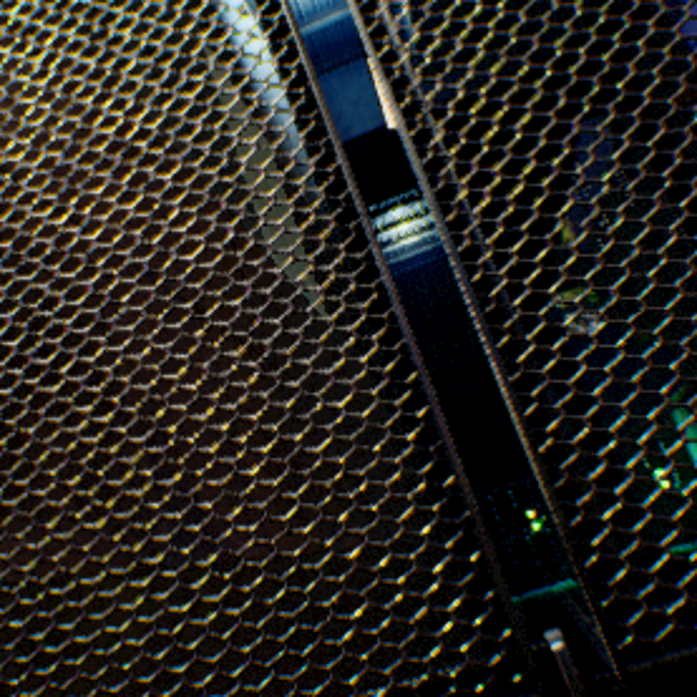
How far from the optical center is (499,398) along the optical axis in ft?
199

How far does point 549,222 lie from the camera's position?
3862 cm

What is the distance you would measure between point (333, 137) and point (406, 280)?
125 feet

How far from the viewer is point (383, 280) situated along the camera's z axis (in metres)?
1.51

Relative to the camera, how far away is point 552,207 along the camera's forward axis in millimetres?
36941

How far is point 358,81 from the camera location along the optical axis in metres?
20.9

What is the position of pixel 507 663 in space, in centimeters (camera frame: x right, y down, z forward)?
(26, 52, 138)

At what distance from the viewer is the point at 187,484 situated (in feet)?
12.0

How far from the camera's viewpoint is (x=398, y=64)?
5.38ft

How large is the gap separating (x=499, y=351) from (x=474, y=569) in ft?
1.27

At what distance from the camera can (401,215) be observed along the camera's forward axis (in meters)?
32.3

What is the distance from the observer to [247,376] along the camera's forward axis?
5.50 meters

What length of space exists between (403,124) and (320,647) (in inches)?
157

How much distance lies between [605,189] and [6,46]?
114 inches

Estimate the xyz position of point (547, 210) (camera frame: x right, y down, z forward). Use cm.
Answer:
(883, -634, 3696)

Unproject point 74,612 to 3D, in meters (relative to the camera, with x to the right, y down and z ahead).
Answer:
(-0.83, 0.78, 2.38)

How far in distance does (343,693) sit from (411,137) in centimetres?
425

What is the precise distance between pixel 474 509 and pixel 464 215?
0.55 meters
